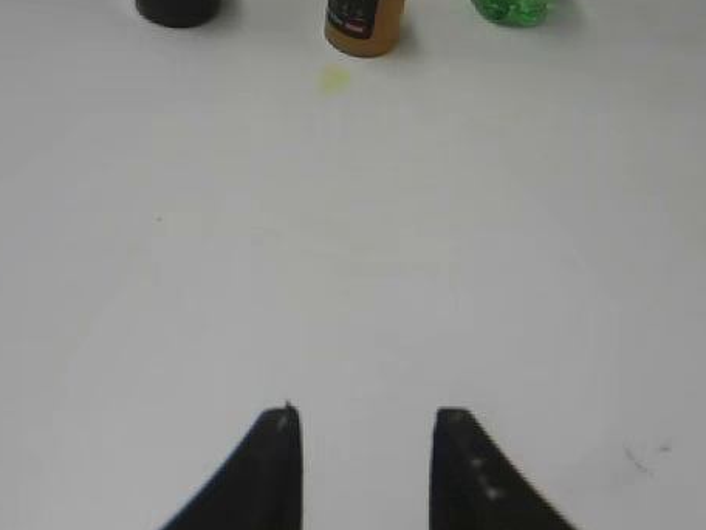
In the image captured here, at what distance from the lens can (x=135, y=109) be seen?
1.558ft

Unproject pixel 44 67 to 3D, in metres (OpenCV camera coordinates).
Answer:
(-0.198, -0.126, 0.490)

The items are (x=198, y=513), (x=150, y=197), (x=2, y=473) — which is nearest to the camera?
(x=198, y=513)

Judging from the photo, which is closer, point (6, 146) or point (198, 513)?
point (198, 513)

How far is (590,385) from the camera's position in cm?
38.4

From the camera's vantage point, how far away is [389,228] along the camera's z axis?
435 mm

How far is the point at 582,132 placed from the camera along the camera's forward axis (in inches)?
19.71

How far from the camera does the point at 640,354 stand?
15.66 inches

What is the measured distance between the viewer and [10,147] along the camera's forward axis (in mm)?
444

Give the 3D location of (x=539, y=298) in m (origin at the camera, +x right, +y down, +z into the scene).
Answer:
(0.102, 0.018, 0.415)

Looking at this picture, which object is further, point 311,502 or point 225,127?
point 225,127

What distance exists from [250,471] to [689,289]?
388 mm

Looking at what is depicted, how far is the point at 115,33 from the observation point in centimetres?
51.9

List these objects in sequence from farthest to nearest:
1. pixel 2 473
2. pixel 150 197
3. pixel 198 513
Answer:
pixel 150 197 > pixel 2 473 > pixel 198 513

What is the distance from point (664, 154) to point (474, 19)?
0.17 meters

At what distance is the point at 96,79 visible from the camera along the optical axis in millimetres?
489

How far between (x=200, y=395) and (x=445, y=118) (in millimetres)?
248

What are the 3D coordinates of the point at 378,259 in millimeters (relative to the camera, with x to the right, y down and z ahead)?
(14, -3, 421)

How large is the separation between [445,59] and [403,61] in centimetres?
3.0

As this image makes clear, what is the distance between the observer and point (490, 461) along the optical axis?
99 millimetres

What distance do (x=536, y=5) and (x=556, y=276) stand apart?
23.7 cm

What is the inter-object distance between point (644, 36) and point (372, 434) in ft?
1.29

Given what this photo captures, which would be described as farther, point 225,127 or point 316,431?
point 225,127
